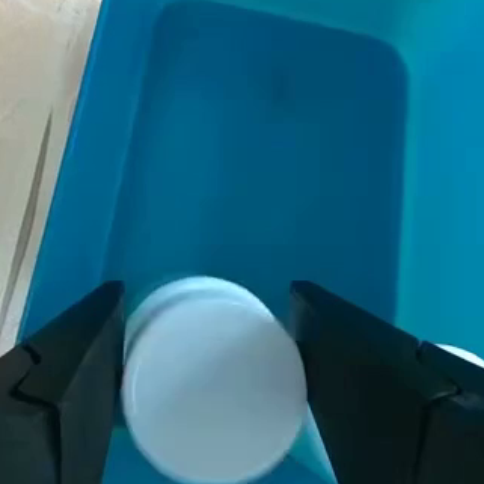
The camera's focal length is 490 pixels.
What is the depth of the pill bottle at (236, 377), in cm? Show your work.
True span ≈ 3.1 cm
Endpoints: (121, 398), (302, 366)
Span in pixels = √((302 − 121)² + (398 − 366)²) = 184 px
Depth = focal length × true span ÷ span in pixels = 490 × 3.1 ÷ 184 = 8.3 cm
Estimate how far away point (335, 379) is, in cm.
8.4
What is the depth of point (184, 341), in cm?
8.1
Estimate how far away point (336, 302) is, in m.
0.092
